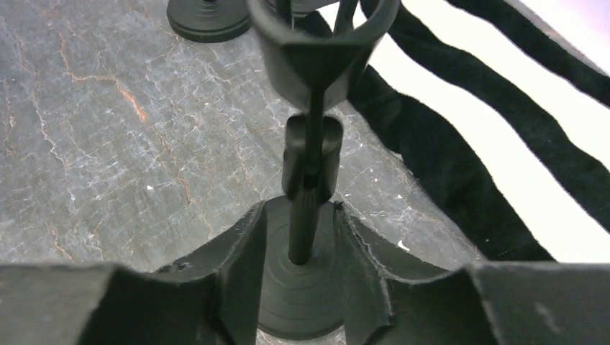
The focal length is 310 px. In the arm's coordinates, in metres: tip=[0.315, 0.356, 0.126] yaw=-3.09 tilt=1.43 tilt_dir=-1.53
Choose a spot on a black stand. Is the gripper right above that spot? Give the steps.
Black stand: at (206, 21)
Going straight down, the gripper lands at: (300, 208)
Gap right in the image ≈ -0.110 m
Gap up in the image ≈ 0.287 m
Image right, in the arm's axes = (cos(yaw), sin(yaw)) = (cos(-3.09), sin(-3.09)) = (-0.999, -0.052)
Image up, in the arm's axes = (-sin(yaw), cos(yaw)) = (0.052, -0.999)
Move = gap right × image right + gap up × image up = -0.110 × (-0.999, -0.052) + 0.287 × (0.052, -0.999) = (0.125, -0.281) m
Goal = tip + move = (0.315, 0.356) + (0.125, -0.281) = (0.440, 0.075) m
Length of the move = √(0.125² + (-0.281)²) = 0.308 m
Lined up (within 0.02 m)? 0.308 ≥ 0.02, so no
